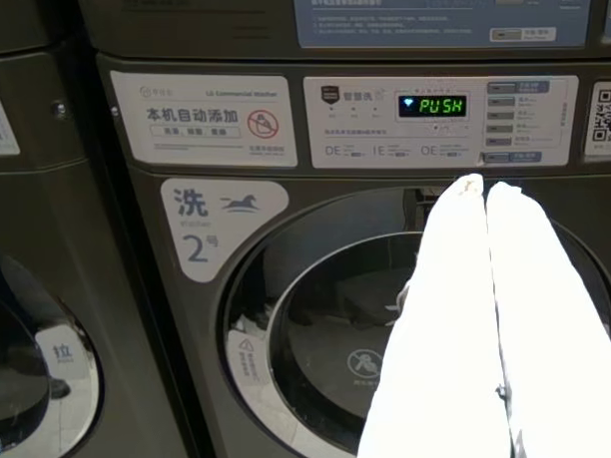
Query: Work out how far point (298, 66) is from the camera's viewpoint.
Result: 68.2cm.
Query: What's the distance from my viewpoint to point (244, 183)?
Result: 77.7cm.
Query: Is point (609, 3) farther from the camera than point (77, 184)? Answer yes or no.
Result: No.
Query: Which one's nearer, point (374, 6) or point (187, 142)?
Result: Point (374, 6).
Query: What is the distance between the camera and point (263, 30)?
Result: 66.7cm.
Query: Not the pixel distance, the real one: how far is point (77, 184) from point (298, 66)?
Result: 33.0cm.
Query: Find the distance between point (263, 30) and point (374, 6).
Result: 11.3cm.
